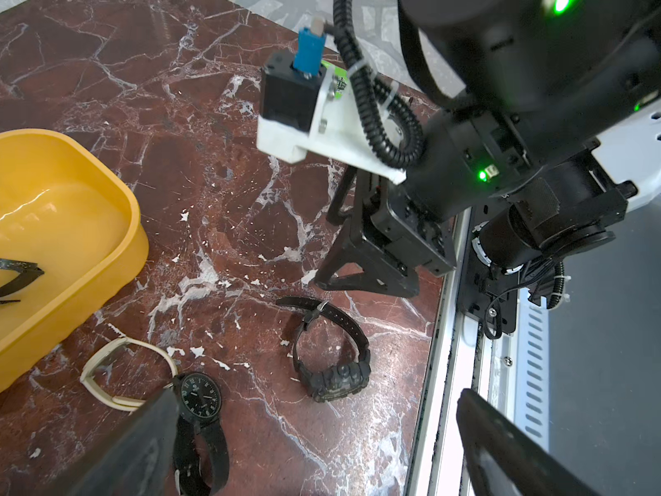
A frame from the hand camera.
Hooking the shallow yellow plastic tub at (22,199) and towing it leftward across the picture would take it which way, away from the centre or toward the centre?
away from the centre
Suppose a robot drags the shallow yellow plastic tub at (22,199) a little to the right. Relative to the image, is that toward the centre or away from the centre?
toward the centre
